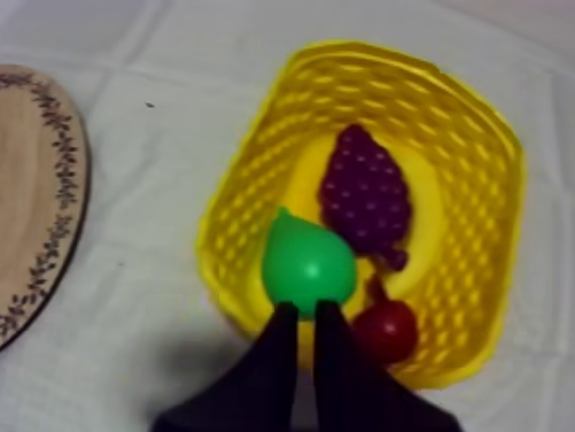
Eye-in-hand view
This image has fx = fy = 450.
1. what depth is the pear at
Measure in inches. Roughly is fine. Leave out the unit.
11
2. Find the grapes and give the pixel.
364,195
